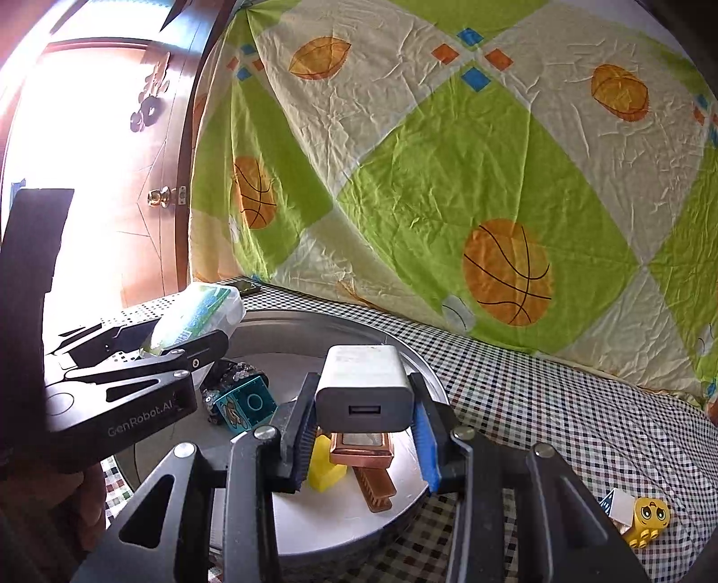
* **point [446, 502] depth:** 6.7 inches.
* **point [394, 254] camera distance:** 17.9 inches.
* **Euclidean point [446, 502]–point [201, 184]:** 30.2 inches.
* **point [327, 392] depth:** 3.9 inches.
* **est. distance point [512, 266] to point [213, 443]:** 16.9 inches.
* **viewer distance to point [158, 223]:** 26.2 inches.
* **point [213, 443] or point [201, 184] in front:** Point [213, 443].
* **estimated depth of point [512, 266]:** 14.4 inches.
